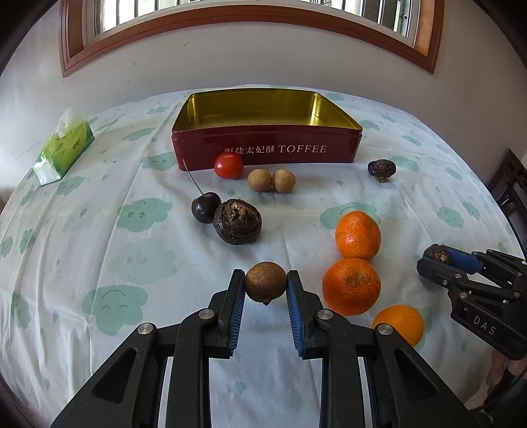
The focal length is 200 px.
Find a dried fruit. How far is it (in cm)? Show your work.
Pixel: (266, 280)
Opposite edges: (248, 296), (282, 268)
Size in pixels = √((282 - 248)² + (296 - 268)²) = 44 px
Real size ≈ 2.5 cm
Depth = focal length · real size / size in pixels = 200 · 2.5 / 44 = 11.4 cm
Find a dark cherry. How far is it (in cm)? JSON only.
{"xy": [206, 204], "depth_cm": 16.3}
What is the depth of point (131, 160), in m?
0.238
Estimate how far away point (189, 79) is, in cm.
52.4
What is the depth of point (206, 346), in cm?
6.3
